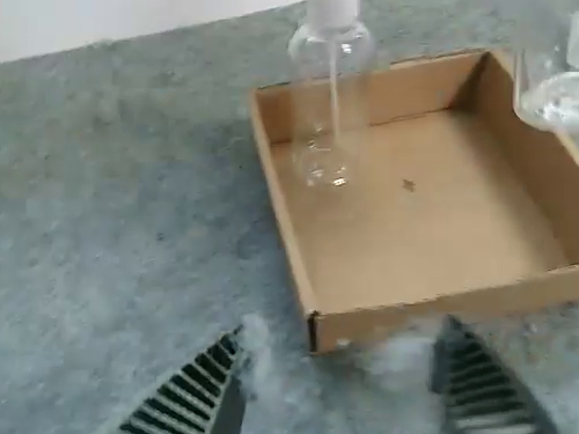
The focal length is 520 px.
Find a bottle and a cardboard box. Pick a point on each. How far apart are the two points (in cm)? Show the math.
Bottle: at (331, 48), depth: about 24.1 cm
Cardboard box: at (473, 215), depth: about 29.1 cm
Offset in the image plane: about 11.1 cm
Depth offset = 29.1 - 24.1 = 5.0 cm
Total distance = sqrt(offset in the image plane^2 + depth offset^2) = sqrt(11.1^2 + 5.0^2) = 12.2 cm
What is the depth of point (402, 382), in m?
0.242
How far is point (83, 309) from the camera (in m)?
0.275
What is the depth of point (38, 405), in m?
0.246
